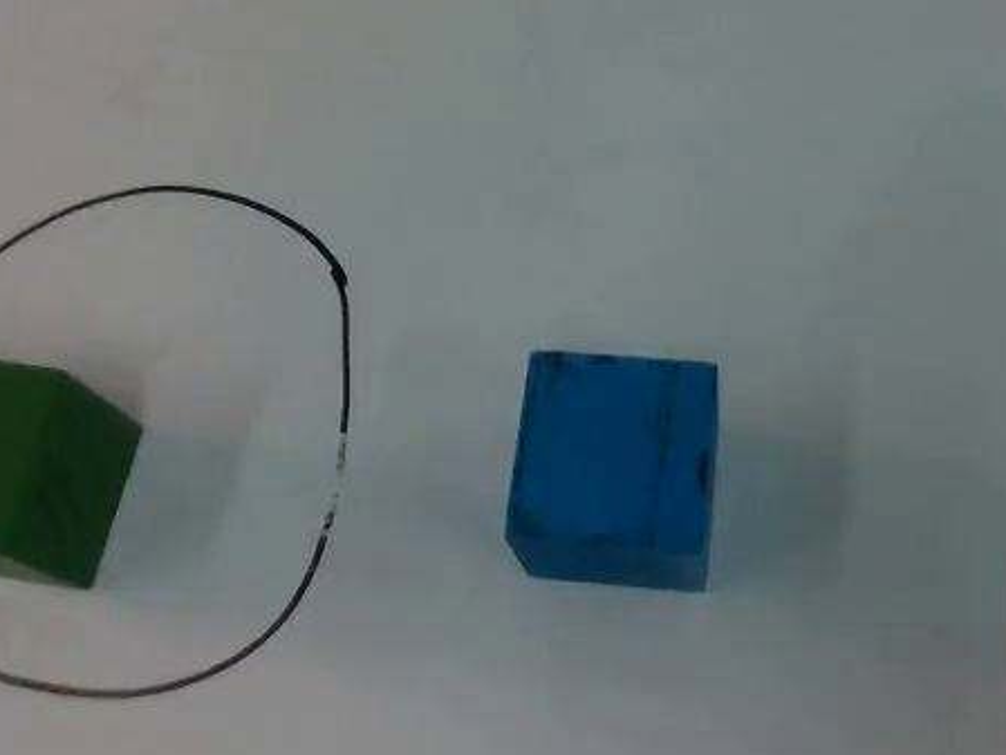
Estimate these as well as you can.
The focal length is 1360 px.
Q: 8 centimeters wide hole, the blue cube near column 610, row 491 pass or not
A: Yes.
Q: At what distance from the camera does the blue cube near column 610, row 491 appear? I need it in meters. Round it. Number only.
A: 0.33
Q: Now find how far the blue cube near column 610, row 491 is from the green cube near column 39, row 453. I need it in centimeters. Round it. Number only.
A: 14
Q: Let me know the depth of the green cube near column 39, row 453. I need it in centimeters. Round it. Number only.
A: 35
